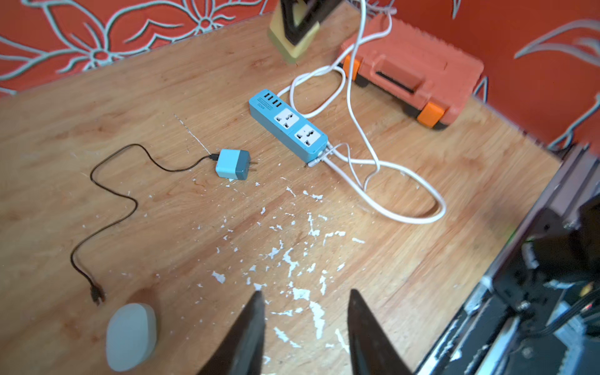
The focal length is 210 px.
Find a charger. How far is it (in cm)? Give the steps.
Pixel: (232, 163)
Edge pixels: (217, 162), (249, 167)
Size in the image = sqrt((249 - 217)^2 + (167 - 162)^2) = 32 px
Actual size: about 4.9 cm
Distance from the camera = focal length * actual size / size in the image = 210 * 4.9 / 32 = 32.2 cm
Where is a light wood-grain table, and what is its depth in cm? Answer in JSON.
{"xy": [162, 97], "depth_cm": 41.1}
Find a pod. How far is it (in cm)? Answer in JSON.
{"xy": [130, 334], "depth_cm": 22.8}
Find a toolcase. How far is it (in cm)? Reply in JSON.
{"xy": [413, 65], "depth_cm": 42.8}
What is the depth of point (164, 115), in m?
0.39
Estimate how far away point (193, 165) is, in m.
0.34
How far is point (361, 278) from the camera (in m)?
0.29
